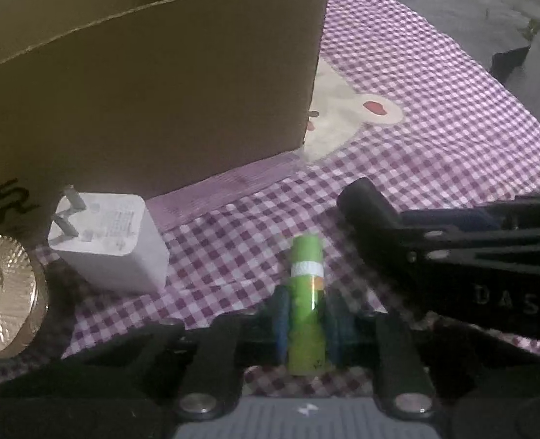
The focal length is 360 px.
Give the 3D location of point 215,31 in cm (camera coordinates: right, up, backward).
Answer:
(-2.4, 7.7, -13.3)

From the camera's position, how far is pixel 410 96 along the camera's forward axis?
26.5 centimetres

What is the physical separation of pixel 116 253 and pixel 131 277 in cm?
2.4

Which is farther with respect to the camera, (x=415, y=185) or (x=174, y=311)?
(x=415, y=185)

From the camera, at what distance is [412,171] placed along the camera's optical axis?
0.23 meters

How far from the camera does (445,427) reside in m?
0.05

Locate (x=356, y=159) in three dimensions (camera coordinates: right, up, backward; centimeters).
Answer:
(5.6, 3.9, -22.7)

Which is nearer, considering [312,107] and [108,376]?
[108,376]

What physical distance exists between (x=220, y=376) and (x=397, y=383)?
0.04 meters

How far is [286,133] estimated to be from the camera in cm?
21.2

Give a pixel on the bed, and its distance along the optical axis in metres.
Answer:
[425,133], 0.246 metres

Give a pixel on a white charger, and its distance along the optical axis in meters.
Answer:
(110,240), 0.139 meters

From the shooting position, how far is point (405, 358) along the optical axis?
0.239 ft

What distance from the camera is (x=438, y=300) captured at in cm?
10.5

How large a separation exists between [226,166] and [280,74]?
67 millimetres

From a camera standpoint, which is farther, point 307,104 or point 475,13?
point 475,13

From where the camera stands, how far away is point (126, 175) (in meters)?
0.18

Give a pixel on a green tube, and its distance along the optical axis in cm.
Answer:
(306,303), 14.5 cm

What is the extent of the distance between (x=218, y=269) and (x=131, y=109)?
91 millimetres

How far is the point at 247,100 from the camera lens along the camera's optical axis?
177 mm
